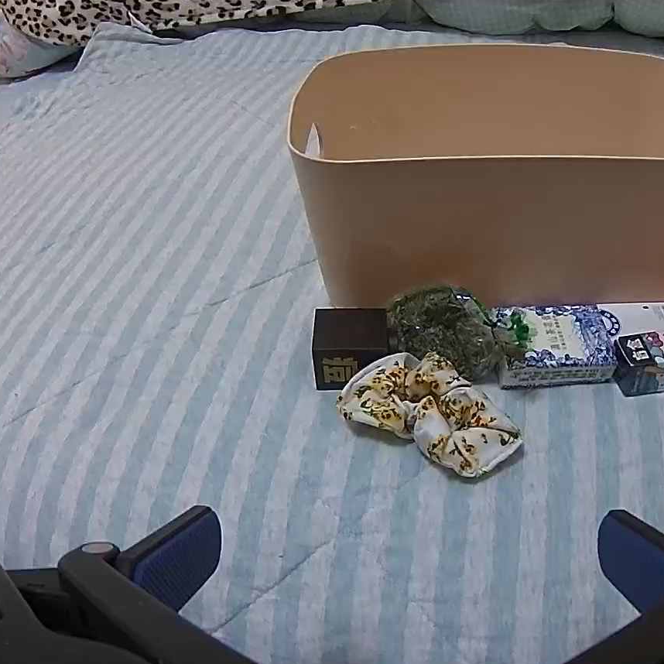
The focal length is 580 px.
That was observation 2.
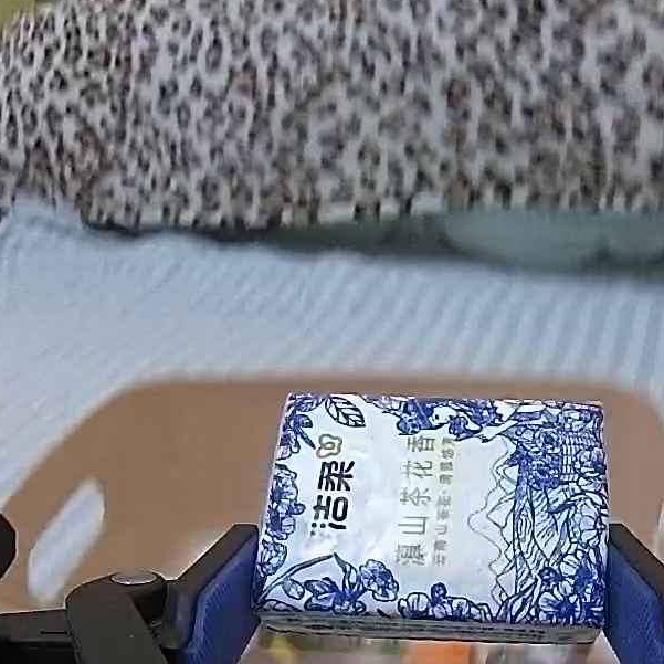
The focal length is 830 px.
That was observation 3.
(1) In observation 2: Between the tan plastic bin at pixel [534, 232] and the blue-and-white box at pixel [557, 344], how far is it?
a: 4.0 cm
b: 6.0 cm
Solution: b: 6.0 cm
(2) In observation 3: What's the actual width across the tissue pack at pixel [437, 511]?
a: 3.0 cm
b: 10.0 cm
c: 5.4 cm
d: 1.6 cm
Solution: c: 5.4 cm
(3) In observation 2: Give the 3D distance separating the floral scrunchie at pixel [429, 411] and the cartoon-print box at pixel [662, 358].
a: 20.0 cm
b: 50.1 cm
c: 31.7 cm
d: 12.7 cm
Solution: d: 12.7 cm
